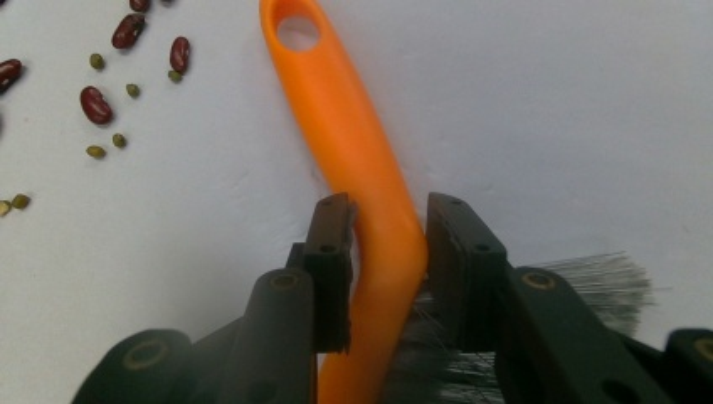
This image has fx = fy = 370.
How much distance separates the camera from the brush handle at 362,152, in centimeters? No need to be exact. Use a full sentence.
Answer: From where the picture was taken, the brush handle at 362,152 is about 9 cm away.
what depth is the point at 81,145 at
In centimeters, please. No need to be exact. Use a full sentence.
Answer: The distance between the lens and the point at 81,145 is 13 cm.
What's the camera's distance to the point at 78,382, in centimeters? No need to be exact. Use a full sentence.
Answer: Looking through the camera, the point at 78,382 is about 11 cm away.
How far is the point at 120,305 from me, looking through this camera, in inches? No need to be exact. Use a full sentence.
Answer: From the lens, the point at 120,305 is about 5 in away.
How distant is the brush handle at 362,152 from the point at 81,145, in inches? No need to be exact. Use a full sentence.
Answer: The brush handle at 362,152 lies at a distance from the point at 81,145 of about 4 in.
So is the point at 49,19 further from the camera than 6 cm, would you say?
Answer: Yep
